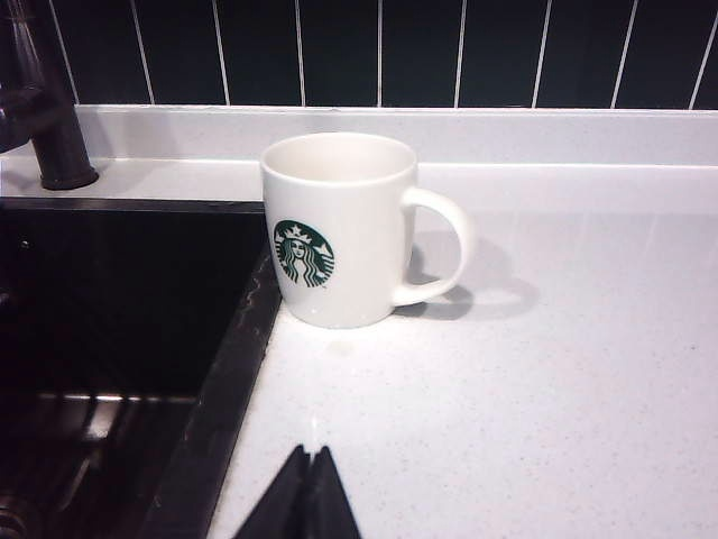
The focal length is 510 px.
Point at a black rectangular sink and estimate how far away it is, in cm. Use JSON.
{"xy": [123, 292], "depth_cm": 46.2}
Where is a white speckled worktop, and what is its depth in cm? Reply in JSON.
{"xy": [539, 371], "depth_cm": 26.4}
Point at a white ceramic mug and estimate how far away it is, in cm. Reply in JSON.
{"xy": [342, 230], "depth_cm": 25.5}
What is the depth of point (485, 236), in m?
0.396
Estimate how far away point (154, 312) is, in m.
0.472
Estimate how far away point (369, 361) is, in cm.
27.2
